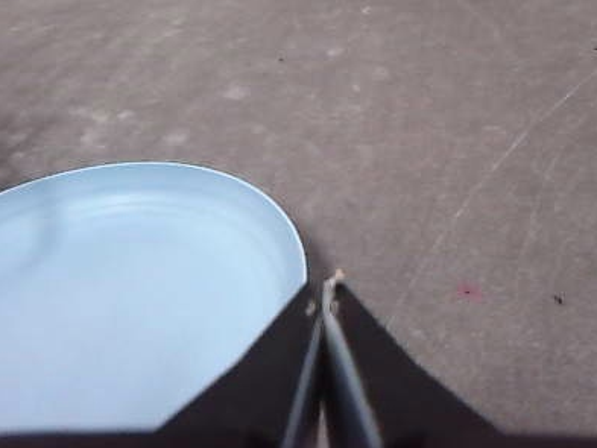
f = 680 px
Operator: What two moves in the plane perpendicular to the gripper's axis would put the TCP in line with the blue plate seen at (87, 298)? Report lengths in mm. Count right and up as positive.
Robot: [-107, -96]
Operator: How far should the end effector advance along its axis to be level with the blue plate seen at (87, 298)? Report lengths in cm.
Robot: 15.5
